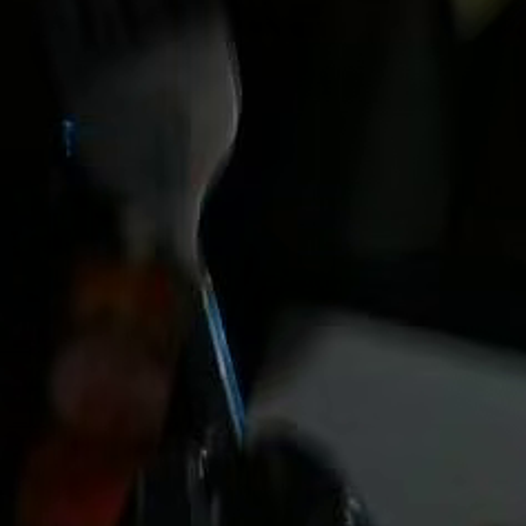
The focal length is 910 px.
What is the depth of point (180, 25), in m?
0.121
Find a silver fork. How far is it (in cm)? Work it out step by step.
Pixel: (143, 52)
Endpoints: (66, 110), (236, 75)
Apparent size = √((236 − 66)² + (110 − 75)²) = 174 px
Real size ≈ 2.3 cm
Depth = focal length × real size / apparent size = 910 × 2.3 / 174 = 12.0 cm
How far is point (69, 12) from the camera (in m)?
0.121
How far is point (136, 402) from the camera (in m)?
0.636
